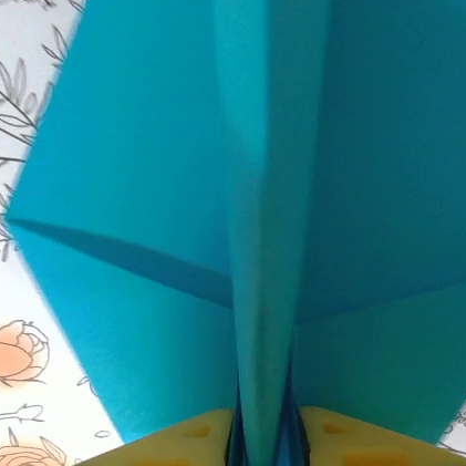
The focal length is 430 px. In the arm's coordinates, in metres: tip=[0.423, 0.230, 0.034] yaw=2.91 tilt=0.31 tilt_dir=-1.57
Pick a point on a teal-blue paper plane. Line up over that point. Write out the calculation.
Teal-blue paper plane: pixel (269, 182)
Going straight down, the gripper lands at: (266, 426)
Error right in the picture: about 0.001 m
Error up in the picture: about 0.053 m
Picture right, in the arm's axes = (cos(yaw), sin(yaw)) = (cos(2.91), sin(2.91)) = (-0.973, 0.230)
Picture up, in the arm's axes = (-sin(yaw), cos(yaw)) = (-0.230, -0.973)
Move = error right * picture right + error up * picture up = 0.001 * (-0.973, 0.230) + 0.053 * (-0.230, -0.973) = (-0.013, -0.051) m
Goal = tip + move = (0.423, 0.230) + (-0.013, -0.051) = (0.410, 0.179) m
Length of the move = sqrt((-0.013)^2 + (-0.051)^2) = 0.053 m
Lined up to begin with (within 0.02 m)? 0.053 >= 0.02, so no
